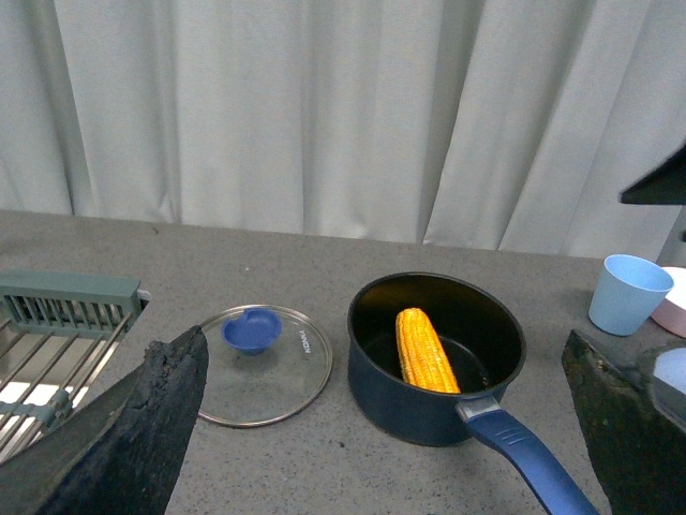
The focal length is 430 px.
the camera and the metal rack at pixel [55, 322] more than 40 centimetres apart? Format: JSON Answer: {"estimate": true}
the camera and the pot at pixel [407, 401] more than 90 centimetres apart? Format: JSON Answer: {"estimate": false}
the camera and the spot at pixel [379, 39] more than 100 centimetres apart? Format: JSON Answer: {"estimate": false}
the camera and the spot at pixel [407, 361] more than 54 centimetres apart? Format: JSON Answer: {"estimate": false}
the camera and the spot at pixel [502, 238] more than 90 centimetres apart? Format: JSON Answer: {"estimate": false}
